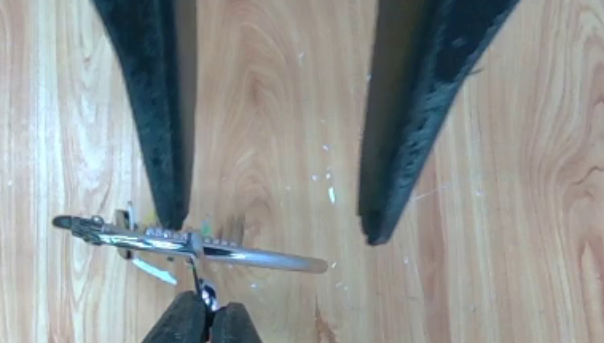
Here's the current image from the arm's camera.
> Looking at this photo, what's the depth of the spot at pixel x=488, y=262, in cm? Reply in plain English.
In camera coordinates, the spot at pixel x=488, y=262 has a depth of 38.9cm.
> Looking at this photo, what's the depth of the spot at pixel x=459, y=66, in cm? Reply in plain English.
In camera coordinates, the spot at pixel x=459, y=66 has a depth of 9.9cm.
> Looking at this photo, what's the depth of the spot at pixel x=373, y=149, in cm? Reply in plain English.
In camera coordinates, the spot at pixel x=373, y=149 has a depth of 11.9cm.
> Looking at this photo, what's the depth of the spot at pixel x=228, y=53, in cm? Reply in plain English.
In camera coordinates, the spot at pixel x=228, y=53 has a depth of 38.6cm.
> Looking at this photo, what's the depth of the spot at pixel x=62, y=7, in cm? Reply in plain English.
In camera coordinates, the spot at pixel x=62, y=7 has a depth of 37.4cm.
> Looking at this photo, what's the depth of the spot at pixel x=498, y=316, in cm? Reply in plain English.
In camera coordinates, the spot at pixel x=498, y=316 has a depth of 38.4cm.
